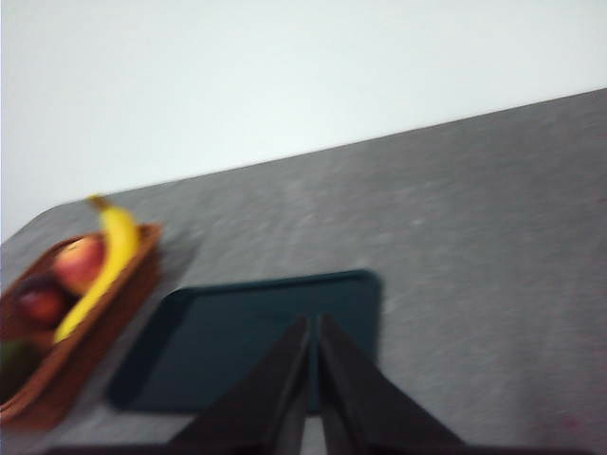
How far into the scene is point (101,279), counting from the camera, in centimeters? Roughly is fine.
50 centimetres.
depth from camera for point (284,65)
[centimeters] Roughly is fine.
69 centimetres.
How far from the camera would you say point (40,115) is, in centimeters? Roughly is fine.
83 centimetres.
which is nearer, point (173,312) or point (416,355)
Point (416,355).
